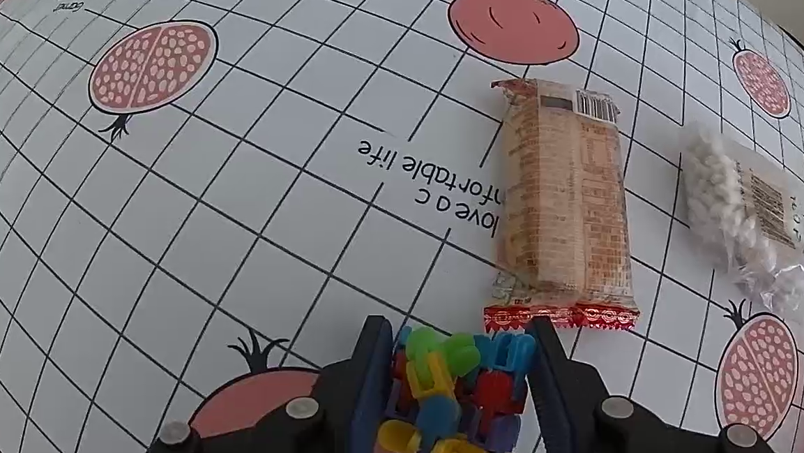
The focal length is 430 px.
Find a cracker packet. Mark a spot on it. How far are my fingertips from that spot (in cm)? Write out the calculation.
Where the fingertips would meet: at (453, 330), depth ~ 13.1 cm
Cracker packet: at (561, 193), depth ~ 14.1 cm
Ahead = object depth - fingertip depth = 14.1 - 13.1 = 1.0 cm
Right of the fingertips ~ 3.6 cm
Down from the fingertips ~ -4.3 cm
Distance = sqrt(ahead**2 + right**2 + down**2) = sqrt(1.0**2 + 3.6**2 + (-4.3)**2) = 5.7 cm
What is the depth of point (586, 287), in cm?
13.2
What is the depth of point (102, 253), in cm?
12.3
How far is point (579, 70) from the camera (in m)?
0.201
